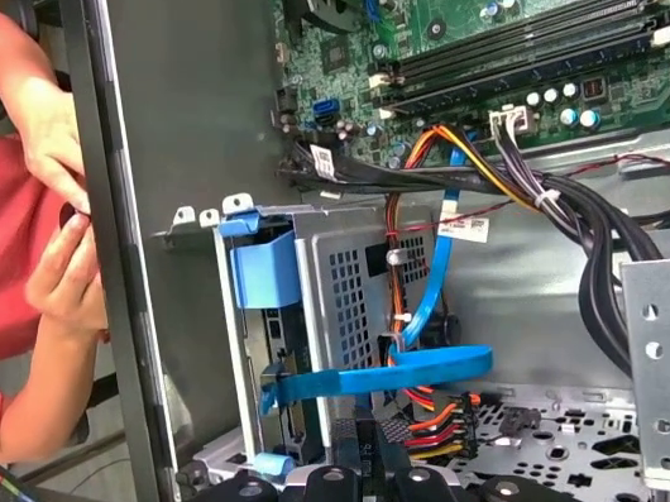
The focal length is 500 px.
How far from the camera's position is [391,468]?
12.3cm

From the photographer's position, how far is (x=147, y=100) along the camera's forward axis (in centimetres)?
24.9

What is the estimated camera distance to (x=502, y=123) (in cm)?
25.6

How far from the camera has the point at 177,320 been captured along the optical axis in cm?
25.2

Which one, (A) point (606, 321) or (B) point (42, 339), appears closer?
(A) point (606, 321)

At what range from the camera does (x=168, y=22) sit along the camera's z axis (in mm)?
271

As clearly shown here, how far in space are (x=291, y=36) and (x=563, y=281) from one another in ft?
0.80

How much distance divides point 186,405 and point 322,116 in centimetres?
20.1

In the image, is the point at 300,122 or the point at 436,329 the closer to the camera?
the point at 436,329

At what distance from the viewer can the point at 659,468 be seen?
130 millimetres

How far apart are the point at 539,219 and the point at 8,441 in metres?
0.69

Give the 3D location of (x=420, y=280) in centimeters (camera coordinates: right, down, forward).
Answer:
(4.9, 1.7, 28.9)

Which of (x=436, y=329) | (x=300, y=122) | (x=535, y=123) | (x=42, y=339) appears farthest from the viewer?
(x=42, y=339)

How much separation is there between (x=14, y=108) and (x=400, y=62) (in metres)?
0.43

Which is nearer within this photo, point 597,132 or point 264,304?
point 264,304

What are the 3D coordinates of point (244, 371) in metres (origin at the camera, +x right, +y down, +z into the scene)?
(-0.040, 0.053, 0.223)

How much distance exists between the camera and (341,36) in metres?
0.33

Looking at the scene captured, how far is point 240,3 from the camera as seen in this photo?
335 millimetres

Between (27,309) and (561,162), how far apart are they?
725 millimetres

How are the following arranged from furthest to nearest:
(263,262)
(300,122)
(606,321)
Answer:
(300,122) > (263,262) > (606,321)

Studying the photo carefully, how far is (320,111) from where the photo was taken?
1.114 feet

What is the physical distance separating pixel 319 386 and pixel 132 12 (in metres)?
0.21

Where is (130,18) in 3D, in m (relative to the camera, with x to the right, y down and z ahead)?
(-0.100, -0.114, 0.244)
